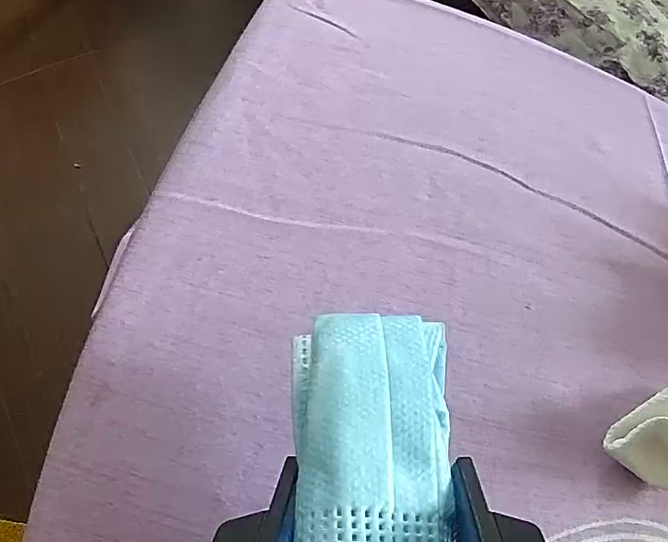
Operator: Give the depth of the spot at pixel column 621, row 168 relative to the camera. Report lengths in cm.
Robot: 25.2 centimeters.
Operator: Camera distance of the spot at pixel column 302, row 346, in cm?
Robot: 12.8 centimeters.
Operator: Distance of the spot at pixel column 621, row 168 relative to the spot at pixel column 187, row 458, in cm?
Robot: 23.7 centimeters.
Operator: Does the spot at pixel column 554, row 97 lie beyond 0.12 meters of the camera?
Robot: Yes.
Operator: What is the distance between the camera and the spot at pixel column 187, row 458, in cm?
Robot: 14.4 centimeters.
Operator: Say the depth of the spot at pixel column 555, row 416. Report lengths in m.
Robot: 0.171 meters.
